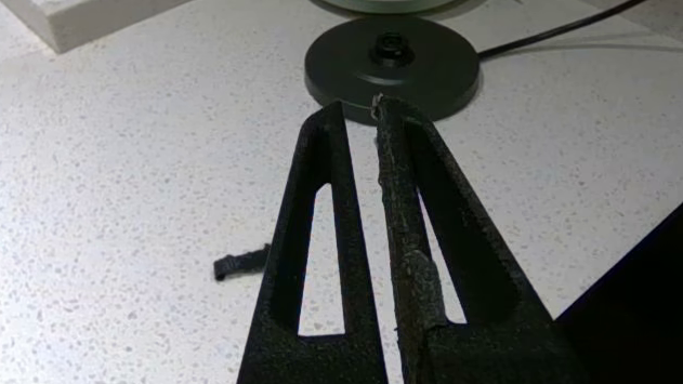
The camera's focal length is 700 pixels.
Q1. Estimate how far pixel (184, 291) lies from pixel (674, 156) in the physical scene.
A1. Around 0.327 meters, point to point.

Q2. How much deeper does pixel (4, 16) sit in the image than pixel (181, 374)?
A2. Pixel (4, 16) is 0.267 meters farther back.

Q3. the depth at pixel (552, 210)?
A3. Depth: 0.438 meters.

